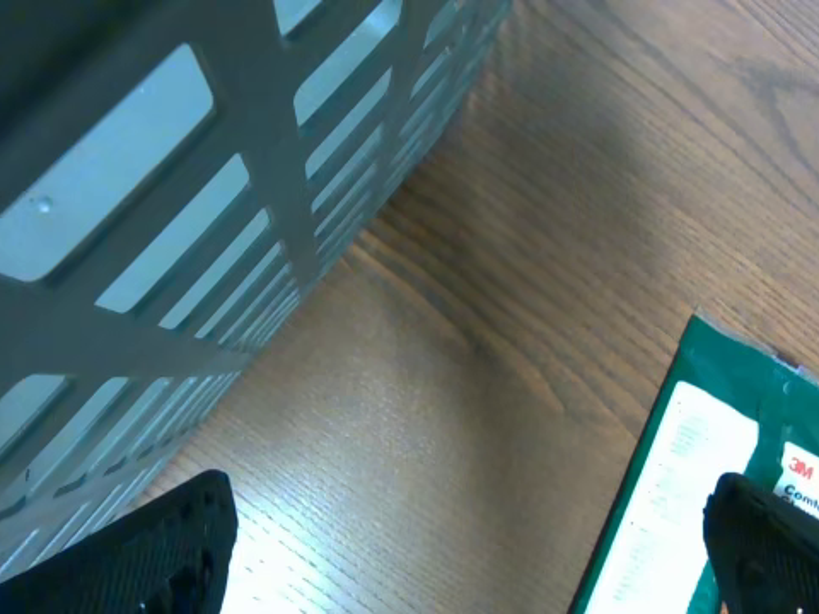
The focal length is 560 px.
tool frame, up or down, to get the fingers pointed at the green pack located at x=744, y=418 down
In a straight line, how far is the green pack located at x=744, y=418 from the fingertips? around 26.2 centimeters
